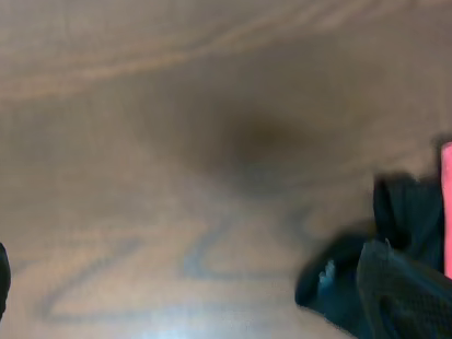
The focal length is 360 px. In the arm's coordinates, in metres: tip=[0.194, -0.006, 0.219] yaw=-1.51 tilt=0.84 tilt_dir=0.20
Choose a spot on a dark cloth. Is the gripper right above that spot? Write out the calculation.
Dark cloth: pixel (408, 202)
Where the gripper would land: (223, 285)
Offset right in the image: about 0.159 m
Offset up in the image: about 0.064 m
Image right, in the arm's axes = (cos(yaw), sin(yaw)) = (cos(-1.51), sin(-1.51)) = (0.061, -0.998)
Image up, in the arm's axes = (-sin(yaw), cos(yaw)) = (0.998, 0.061)
Move = offset right * image right + offset up * image up = 0.159 * (0.061, -0.998) + 0.064 * (0.998, 0.061) = (0.074, -0.155) m
New position = tip + move = (0.194, -0.006) + (0.074, -0.155) = (0.268, -0.161) m
Length of the move = sqrt(0.074^2 + (-0.155)^2) = 0.172 m
Lined up (within 0.02 m)? 0.172 >= 0.02, so no
